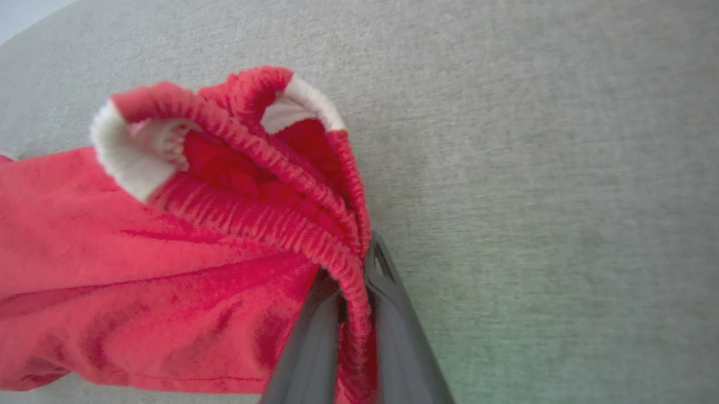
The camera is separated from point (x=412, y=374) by 54 mm.
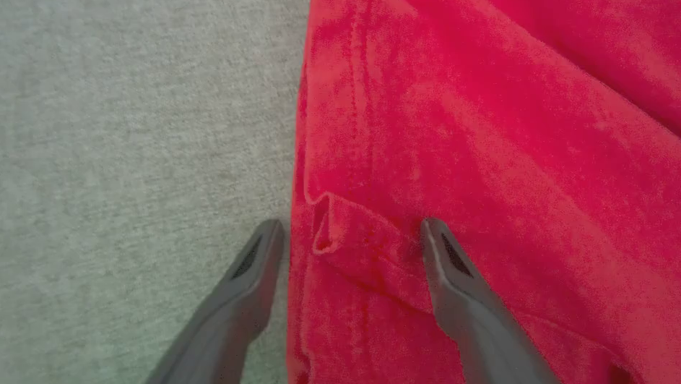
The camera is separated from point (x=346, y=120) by 114 mm.
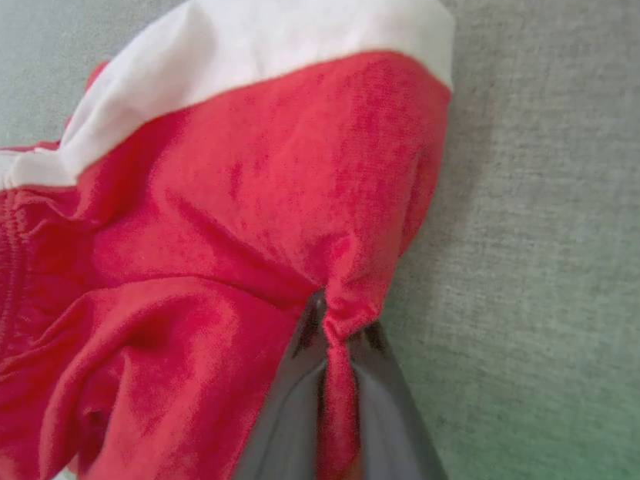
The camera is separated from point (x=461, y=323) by 86 mm.
